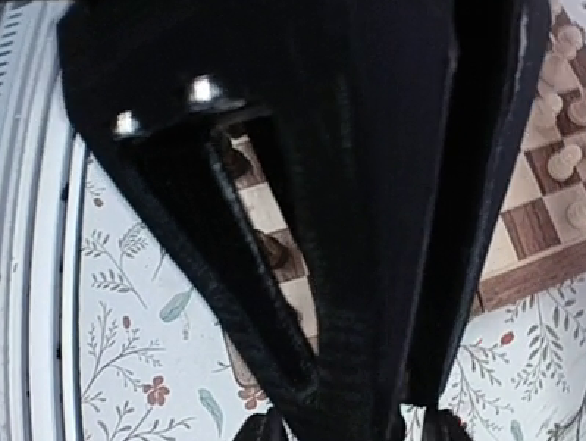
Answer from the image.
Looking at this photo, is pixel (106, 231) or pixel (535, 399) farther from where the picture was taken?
pixel (106, 231)

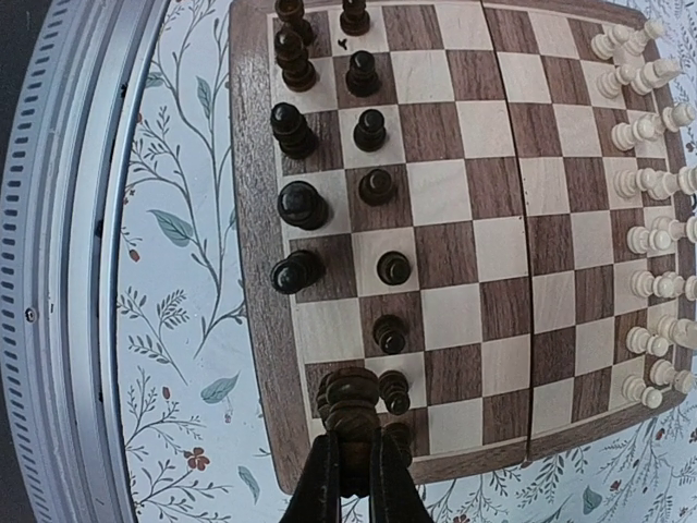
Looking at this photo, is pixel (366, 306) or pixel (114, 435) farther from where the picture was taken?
pixel (114, 435)

